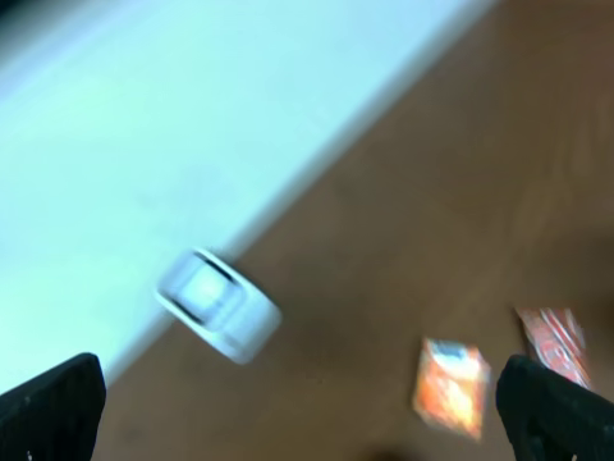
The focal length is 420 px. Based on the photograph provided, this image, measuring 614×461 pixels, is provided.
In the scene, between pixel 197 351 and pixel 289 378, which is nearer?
pixel 289 378

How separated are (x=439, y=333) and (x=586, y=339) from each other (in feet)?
0.467

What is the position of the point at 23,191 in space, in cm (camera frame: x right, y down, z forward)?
(-29.9, -4.1, 42.7)

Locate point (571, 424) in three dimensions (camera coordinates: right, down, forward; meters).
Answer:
(0.044, 0.032, 0.070)

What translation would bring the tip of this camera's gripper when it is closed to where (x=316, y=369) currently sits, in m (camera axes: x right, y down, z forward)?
(0.015, 0.134, 0.408)

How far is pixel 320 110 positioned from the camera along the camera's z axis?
0.652 m

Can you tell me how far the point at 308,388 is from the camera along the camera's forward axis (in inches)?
19.36

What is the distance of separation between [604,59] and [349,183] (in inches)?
17.00

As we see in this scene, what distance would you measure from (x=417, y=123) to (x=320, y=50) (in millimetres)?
211

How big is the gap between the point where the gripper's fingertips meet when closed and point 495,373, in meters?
0.407

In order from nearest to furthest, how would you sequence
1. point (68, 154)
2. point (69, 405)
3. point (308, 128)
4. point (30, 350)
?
point (69, 405), point (68, 154), point (30, 350), point (308, 128)

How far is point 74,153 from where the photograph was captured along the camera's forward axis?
445 mm

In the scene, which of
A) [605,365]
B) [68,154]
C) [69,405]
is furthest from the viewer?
[68,154]

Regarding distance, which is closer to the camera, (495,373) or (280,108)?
(495,373)

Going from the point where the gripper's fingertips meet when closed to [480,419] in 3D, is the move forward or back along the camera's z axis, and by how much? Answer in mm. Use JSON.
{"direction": "forward", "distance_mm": 316}

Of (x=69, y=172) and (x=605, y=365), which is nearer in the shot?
(x=605, y=365)

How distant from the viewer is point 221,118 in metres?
0.546

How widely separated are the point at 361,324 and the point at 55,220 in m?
0.378

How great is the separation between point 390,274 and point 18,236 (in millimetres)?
440

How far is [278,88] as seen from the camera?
58.3 cm

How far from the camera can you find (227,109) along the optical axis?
54.5 centimetres

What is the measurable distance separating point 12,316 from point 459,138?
0.655m

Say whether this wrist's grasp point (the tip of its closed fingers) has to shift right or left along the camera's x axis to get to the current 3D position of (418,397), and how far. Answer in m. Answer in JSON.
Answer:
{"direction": "right", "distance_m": 0.122}

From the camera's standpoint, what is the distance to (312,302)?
0.562 m

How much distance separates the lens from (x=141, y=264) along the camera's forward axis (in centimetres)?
55.7

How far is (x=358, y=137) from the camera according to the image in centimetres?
73.4

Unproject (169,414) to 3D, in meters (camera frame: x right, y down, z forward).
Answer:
(-0.179, 0.239, 0.534)
